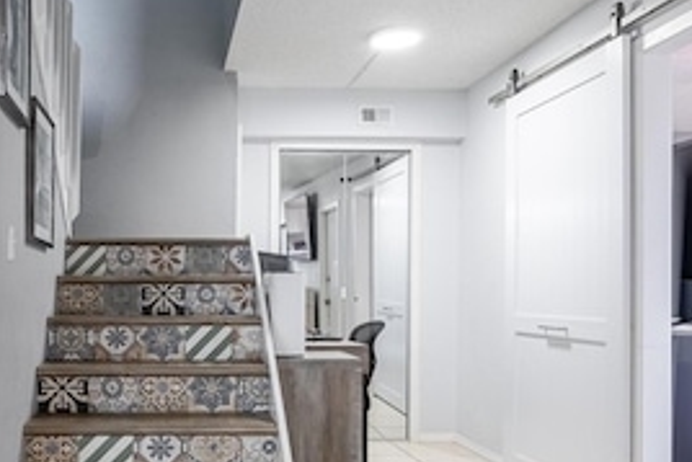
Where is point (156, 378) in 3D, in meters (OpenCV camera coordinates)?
(-0.77, 0.60, 3.09)

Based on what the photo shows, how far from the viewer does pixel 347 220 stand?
8593mm

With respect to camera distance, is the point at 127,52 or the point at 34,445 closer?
the point at 34,445

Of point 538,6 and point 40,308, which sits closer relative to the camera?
point 40,308

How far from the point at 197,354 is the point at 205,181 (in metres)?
1.99

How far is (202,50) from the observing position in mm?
5277

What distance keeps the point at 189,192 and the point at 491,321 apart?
208 cm

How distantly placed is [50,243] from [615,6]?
2.73 meters

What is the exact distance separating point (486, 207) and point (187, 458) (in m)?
3.07

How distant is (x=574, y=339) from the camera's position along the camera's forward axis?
13.6 ft

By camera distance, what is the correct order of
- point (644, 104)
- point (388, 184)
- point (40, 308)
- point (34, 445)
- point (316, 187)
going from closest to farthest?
1. point (34, 445)
2. point (40, 308)
3. point (644, 104)
4. point (388, 184)
5. point (316, 187)

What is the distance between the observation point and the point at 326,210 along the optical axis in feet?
31.7

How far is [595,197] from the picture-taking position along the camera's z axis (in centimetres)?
405

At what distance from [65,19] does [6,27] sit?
1654mm

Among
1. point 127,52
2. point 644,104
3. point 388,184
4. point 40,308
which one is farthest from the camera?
point 388,184

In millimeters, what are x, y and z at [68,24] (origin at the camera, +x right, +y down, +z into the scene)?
(-1441, -1080, 3985)

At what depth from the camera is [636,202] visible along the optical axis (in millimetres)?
3824

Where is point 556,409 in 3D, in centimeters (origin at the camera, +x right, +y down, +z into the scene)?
(101, 91, 428)

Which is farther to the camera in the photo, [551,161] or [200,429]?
[551,161]

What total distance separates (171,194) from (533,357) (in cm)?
241

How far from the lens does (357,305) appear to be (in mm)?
8211

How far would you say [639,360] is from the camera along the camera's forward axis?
3.74 metres

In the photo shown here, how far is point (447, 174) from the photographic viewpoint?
5857mm
